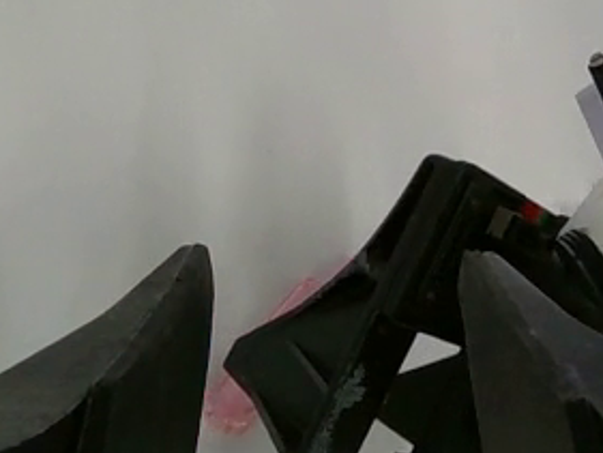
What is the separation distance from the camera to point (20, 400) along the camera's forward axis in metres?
0.09

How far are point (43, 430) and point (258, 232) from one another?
1.049ft

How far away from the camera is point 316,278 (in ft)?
1.32

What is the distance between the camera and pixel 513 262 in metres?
0.24

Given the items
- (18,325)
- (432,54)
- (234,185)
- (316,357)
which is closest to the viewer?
(316,357)

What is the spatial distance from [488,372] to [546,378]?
0.04 m

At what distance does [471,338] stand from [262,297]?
0.24m

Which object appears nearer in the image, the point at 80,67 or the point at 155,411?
the point at 155,411

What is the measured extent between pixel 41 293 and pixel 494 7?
15.88 inches

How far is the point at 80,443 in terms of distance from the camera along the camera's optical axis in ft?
0.25

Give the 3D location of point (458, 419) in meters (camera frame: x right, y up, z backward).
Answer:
(0.045, -0.055, -0.239)

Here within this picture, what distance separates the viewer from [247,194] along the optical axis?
40.2 centimetres

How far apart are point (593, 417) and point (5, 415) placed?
0.06m

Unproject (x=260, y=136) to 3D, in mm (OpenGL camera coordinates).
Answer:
(-20, 46, -422)

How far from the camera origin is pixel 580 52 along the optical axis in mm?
630

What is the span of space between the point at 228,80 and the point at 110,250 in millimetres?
121

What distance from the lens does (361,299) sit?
0.26 meters

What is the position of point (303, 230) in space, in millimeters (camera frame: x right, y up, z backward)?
(2, -2, -410)

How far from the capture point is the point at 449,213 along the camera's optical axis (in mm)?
232

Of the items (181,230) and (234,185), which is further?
(234,185)

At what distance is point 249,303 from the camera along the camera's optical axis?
37.5 cm

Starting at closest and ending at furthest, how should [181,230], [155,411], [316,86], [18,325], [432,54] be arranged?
[155,411]
[18,325]
[181,230]
[316,86]
[432,54]

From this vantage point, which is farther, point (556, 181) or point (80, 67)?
point (556, 181)
